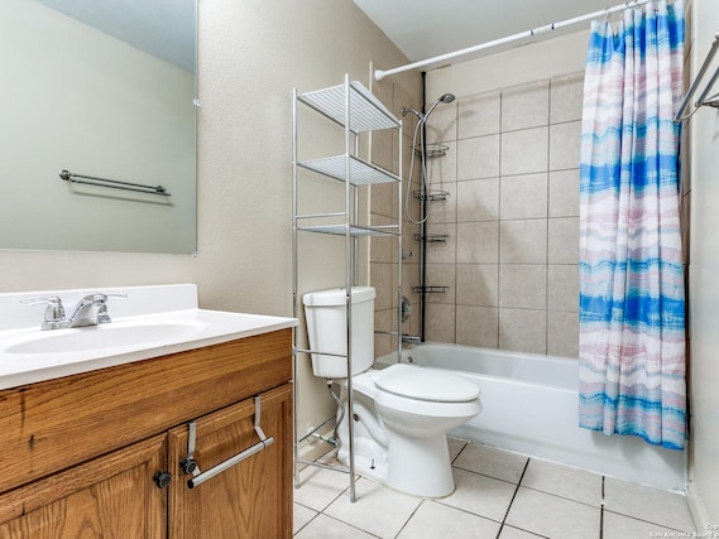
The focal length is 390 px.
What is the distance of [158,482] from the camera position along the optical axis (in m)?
0.73

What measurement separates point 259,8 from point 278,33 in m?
0.11

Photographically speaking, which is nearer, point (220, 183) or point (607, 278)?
point (220, 183)

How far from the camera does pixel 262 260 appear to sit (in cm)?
156

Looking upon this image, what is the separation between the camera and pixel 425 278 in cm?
293

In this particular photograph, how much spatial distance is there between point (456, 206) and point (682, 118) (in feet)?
4.68

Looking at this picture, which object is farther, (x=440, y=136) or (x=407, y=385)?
(x=440, y=136)

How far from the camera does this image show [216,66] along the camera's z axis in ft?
4.47

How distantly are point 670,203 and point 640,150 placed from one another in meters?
0.26

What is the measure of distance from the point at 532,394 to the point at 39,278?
6.38 ft

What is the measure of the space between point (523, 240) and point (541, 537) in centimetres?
172

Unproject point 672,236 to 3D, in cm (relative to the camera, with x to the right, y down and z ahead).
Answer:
(125, -13, 159)

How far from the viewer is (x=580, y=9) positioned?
220cm

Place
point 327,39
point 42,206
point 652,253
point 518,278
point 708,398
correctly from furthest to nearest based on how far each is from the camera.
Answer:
point 518,278 → point 327,39 → point 652,253 → point 708,398 → point 42,206

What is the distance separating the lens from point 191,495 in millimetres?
791

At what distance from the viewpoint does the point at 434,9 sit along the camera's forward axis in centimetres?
219

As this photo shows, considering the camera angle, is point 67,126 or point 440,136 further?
point 440,136

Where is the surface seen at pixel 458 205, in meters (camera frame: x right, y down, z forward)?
(0.70, -0.46, 2.80)

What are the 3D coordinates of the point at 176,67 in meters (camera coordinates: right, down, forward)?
(-0.58, -0.64, 1.24)

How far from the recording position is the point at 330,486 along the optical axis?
1.65 meters

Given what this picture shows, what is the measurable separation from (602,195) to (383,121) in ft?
3.43

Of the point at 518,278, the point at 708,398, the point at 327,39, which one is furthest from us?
the point at 518,278

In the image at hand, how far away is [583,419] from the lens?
1749 mm
